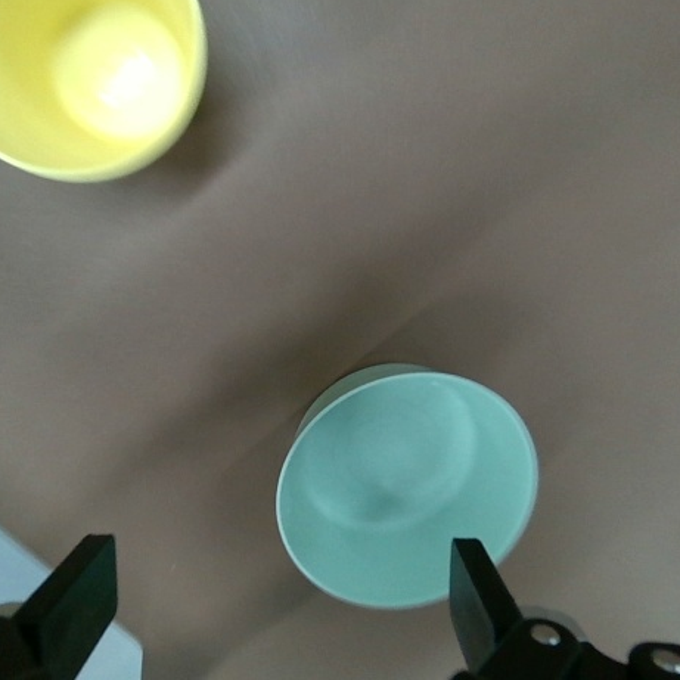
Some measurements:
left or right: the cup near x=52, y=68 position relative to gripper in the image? left
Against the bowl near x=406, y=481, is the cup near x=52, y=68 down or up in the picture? up
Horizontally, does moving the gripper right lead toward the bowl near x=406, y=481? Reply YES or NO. YES
